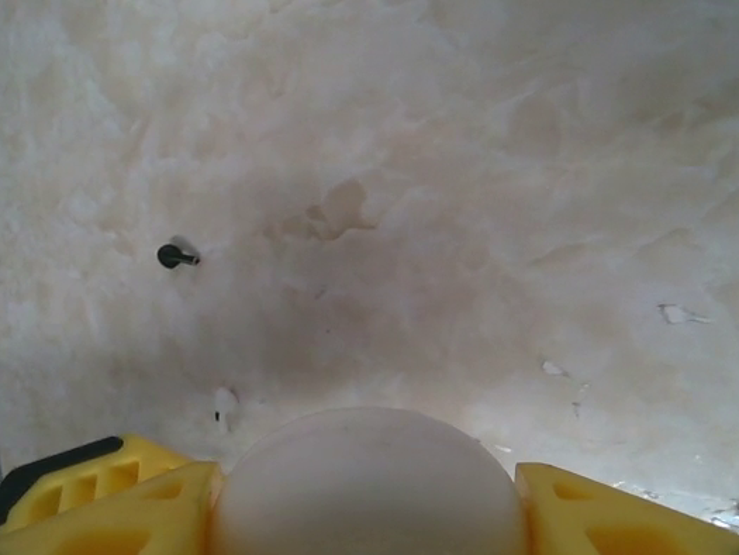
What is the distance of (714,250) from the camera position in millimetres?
191

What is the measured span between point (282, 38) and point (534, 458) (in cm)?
24.5

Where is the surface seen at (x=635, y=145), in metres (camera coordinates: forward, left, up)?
(0.202, -0.097, 0.048)

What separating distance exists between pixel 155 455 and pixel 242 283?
0.185m

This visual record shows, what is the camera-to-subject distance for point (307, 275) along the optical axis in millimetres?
303

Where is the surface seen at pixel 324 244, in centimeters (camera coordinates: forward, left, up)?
(29.4, 2.4, 1.7)

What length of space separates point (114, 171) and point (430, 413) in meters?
0.296

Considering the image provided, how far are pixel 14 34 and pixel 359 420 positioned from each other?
1.818 feet

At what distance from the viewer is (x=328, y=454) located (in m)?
0.079

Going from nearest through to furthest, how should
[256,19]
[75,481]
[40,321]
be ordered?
[75,481]
[256,19]
[40,321]

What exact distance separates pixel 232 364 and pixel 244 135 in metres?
0.139

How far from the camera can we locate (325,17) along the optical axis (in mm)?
280

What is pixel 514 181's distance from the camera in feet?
0.755

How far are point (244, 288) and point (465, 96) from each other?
0.563 ft

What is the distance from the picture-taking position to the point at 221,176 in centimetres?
33.7

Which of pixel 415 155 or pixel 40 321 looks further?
pixel 40 321

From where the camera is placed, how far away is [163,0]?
354mm

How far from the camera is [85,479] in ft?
0.502

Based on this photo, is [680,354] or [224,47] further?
[224,47]

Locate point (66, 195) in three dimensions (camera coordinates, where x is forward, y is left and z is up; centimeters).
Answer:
(45.2, 24.9, 6.8)

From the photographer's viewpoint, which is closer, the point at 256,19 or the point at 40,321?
the point at 256,19

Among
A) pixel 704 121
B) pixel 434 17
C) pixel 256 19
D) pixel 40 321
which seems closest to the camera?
pixel 704 121

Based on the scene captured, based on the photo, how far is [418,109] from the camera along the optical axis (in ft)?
0.831
